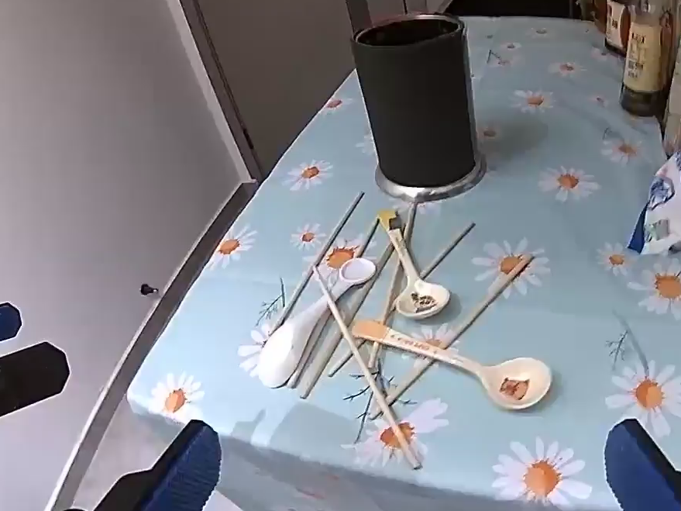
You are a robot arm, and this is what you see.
What distance separates the tan-handled spoon at 514,383 from the camera? -> I'd estimate 12.7 in.
What depth would a depth sensor at the camera report for the pale chopstick at 398,432? -> The depth is 12.1 in.
How wide does the black cylindrical holder measure? -> It measures about 3.9 in.
Need depth of the black cylindrical holder from the camera. -> It's 14.5 in away.
